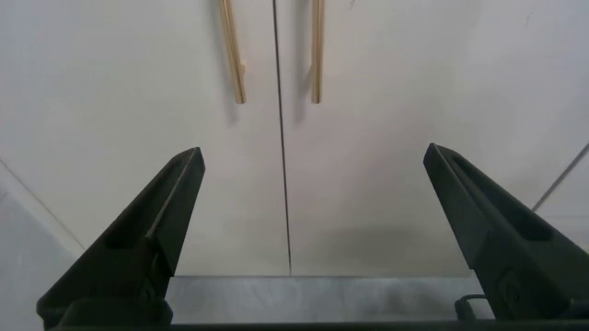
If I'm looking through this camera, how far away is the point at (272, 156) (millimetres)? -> The depth is 403 millimeters.
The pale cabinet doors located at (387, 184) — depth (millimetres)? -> 448 millimeters or so.
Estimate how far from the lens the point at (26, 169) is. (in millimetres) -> 406 millimeters or so.
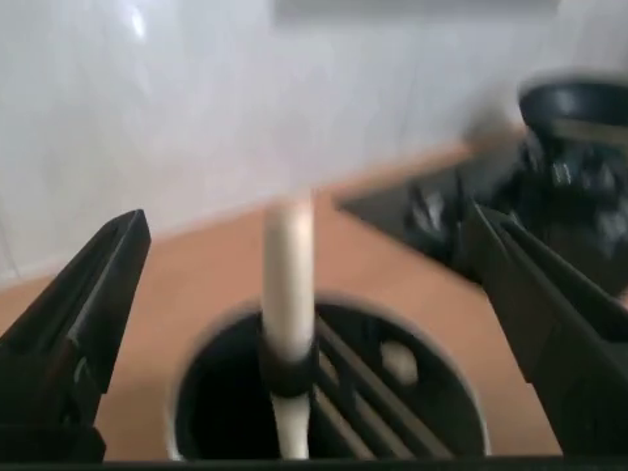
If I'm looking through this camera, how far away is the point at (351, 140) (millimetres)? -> The depth is 899 millimeters.
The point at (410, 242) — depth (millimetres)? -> 658 millimeters or so.
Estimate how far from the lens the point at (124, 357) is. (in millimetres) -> 454 millimeters or so.
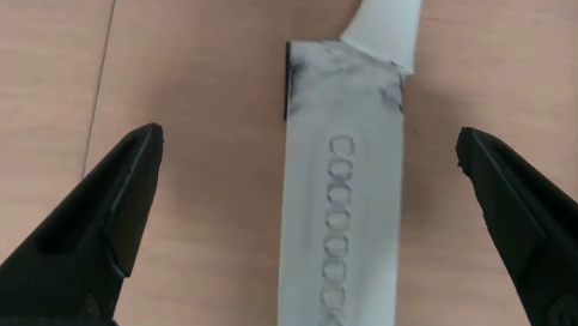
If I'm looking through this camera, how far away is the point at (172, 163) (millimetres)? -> The depth is 176 millimeters.
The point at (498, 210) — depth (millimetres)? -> 105 millimeters or so.
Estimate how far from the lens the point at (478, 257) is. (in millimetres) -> 171 millimeters or so.
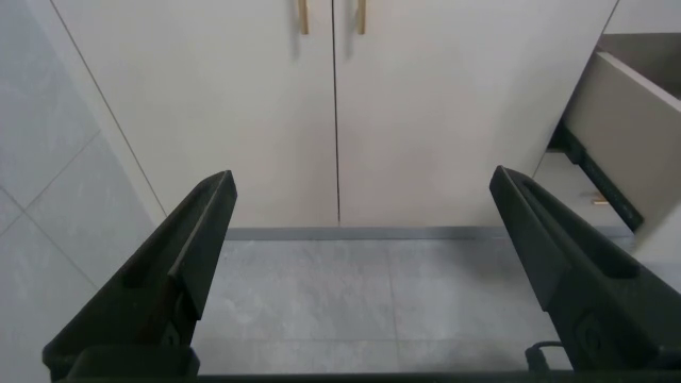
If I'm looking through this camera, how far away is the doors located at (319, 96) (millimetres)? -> The depth is 607 millimeters.
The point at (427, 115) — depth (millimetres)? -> 636 millimeters or so.
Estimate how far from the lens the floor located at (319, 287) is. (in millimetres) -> 886 millimeters or so.
